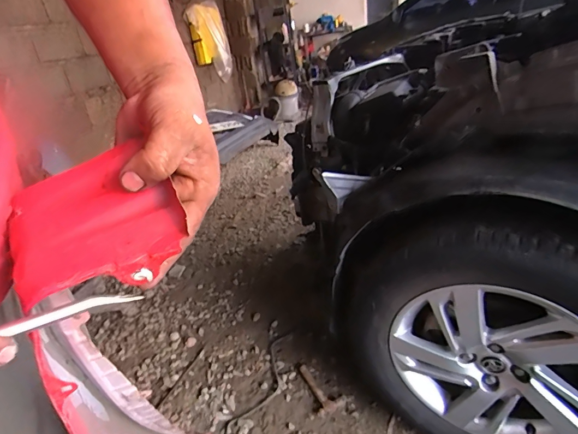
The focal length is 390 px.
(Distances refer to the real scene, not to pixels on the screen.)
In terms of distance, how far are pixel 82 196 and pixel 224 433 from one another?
3.340ft

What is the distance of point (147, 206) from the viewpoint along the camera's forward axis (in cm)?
27.8

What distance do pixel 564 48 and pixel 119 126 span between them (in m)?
0.75

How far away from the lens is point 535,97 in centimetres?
72.4

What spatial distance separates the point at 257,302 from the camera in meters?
1.55

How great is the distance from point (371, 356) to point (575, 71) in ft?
2.37

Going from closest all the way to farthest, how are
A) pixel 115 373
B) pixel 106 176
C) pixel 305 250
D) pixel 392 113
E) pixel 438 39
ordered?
pixel 106 176, pixel 115 373, pixel 392 113, pixel 305 250, pixel 438 39

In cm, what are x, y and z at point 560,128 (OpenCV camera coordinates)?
(49.1, -16.2, 73.4)

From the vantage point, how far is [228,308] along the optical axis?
5.071 feet

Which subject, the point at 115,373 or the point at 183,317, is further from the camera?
the point at 183,317

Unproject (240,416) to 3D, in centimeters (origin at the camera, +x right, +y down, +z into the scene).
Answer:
(-14.5, 58.1, 112.6)

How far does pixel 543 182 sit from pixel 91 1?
0.71 meters

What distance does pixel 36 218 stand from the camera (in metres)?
0.27

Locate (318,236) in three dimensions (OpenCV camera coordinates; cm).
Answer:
(10.2, 7.0, 141.2)

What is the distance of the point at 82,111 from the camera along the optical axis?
7.526 feet

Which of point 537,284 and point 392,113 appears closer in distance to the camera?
point 537,284

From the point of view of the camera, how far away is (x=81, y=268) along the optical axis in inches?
9.85

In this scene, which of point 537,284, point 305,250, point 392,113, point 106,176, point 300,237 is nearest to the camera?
point 106,176

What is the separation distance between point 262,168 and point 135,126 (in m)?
2.58

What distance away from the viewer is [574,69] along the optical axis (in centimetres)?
67.2

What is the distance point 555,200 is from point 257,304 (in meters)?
1.11

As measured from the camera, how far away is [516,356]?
84.0 cm

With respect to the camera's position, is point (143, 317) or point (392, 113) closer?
point (392, 113)
